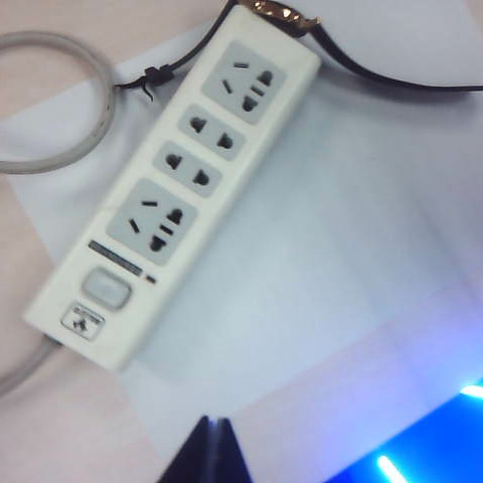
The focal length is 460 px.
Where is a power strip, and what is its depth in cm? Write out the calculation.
Location: (100, 304)
Opposite edges: (69, 347), (284, 33)
Span in pixels = sqrt((284 - 69)^2 + (347 - 33)^2) = 381 px
True span ≈ 19.5 cm
Distance from the camera = focal length * true span / span in pixels = 460 * 19.5 / 381 = 23.5 cm
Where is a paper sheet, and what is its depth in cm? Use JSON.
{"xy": [385, 193], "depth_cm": 28.1}
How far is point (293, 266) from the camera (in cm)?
27.1
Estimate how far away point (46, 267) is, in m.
0.26
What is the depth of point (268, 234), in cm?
27.1
